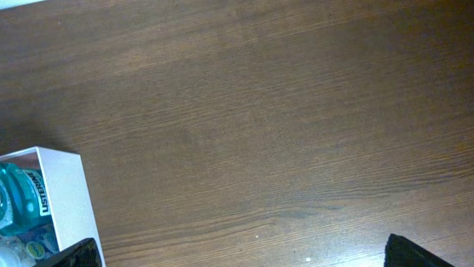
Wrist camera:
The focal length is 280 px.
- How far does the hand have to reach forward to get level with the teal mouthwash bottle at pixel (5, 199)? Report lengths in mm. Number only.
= 159
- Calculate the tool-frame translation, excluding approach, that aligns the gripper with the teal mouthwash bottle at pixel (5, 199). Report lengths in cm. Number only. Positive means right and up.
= -23, -9
